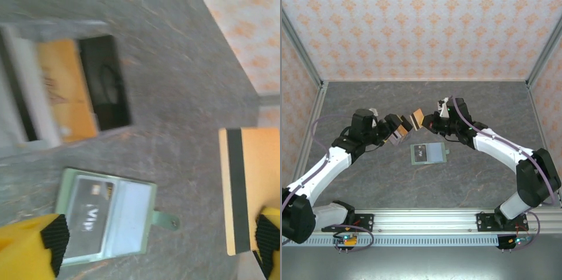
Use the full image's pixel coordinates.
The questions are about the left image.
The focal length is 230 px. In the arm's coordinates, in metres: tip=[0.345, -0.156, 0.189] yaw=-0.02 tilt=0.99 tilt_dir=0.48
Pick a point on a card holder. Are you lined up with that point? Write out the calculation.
Card holder: at (106, 216)
Going straight down, the gripper lands at: (3, 177)
Error right in the image ≈ 0.110 m
Error up in the image ≈ -0.068 m
Image right, in the arm's axes = (cos(yaw), sin(yaw)) = (cos(-0.02), sin(-0.02)) = (1.000, -0.020)
Image up, in the arm's axes = (-sin(yaw), cos(yaw)) = (0.020, 1.000)
Move = error right · image right + error up · image up = 0.110 · (1.000, -0.020) + (-0.068) · (0.020, 1.000) = (0.109, -0.070) m
Goal = tip + move = (0.345, -0.156) + (0.109, -0.070) = (0.454, -0.226) m
Length of the move = √(0.109² + (-0.070)²) = 0.130 m
Lined up (within 0.02 m)? 0.130 ≥ 0.02, so no
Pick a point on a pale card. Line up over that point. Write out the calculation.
Pale card: at (88, 213)
Going straight down, the gripper lands at: (3, 177)
Error right in the image ≈ 0.086 m
Error up in the image ≈ -0.057 m
Image right, in the arm's axes = (cos(yaw), sin(yaw)) = (cos(-0.02), sin(-0.02)) = (1.000, -0.020)
Image up, in the arm's axes = (-sin(yaw), cos(yaw)) = (0.020, 1.000)
Move = error right · image right + error up · image up = 0.086 · (1.000, -0.020) + (-0.057) · (0.020, 1.000) = (0.085, -0.059) m
Goal = tip + move = (0.345, -0.156) + (0.085, -0.059) = (0.430, -0.215) m
Length of the move = √(0.085² + (-0.059)²) = 0.103 m
Lined up to begin with (within 0.02 m)? 0.103 ≥ 0.02, so no
